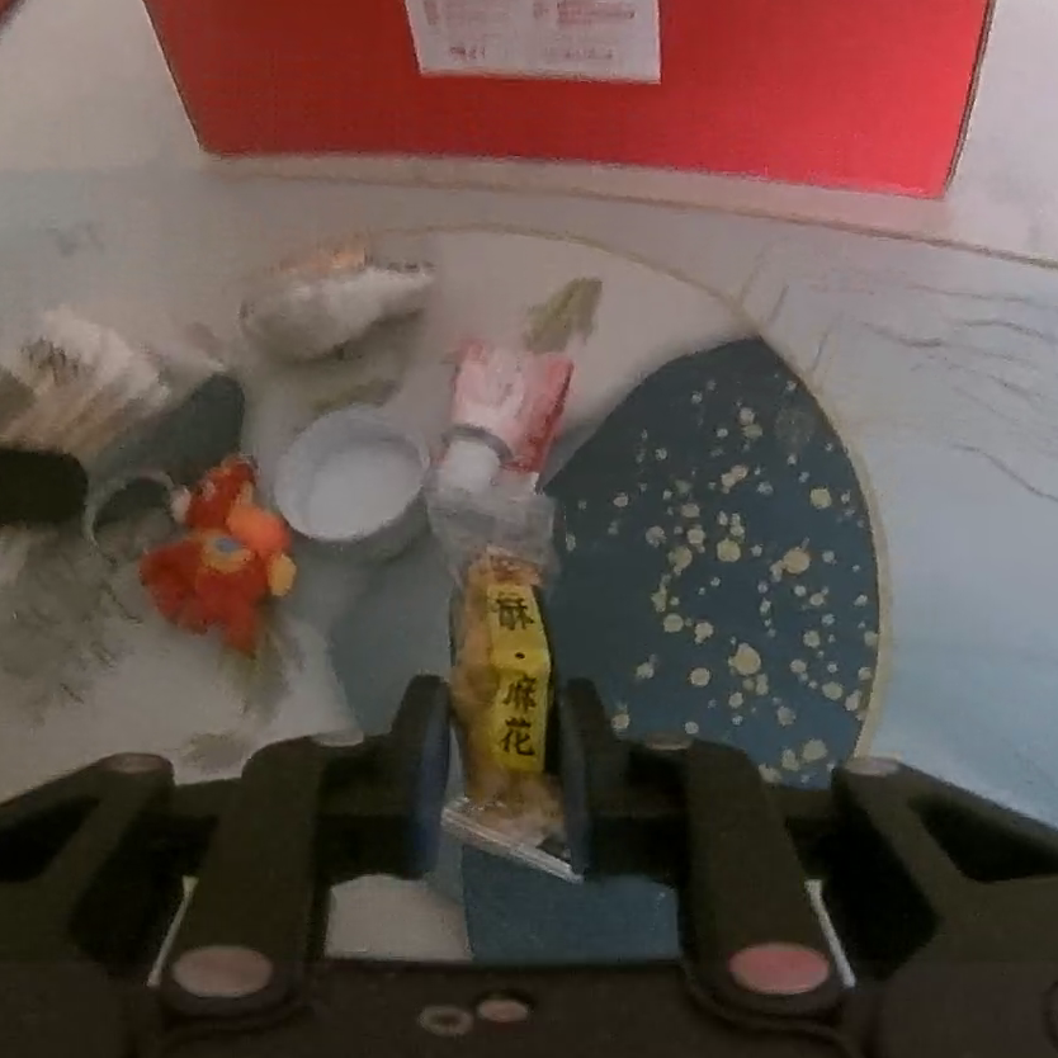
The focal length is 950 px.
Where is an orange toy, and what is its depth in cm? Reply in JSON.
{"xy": [218, 576], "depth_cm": 21.7}
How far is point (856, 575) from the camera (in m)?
0.214
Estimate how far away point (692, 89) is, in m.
0.273
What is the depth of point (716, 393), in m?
0.250
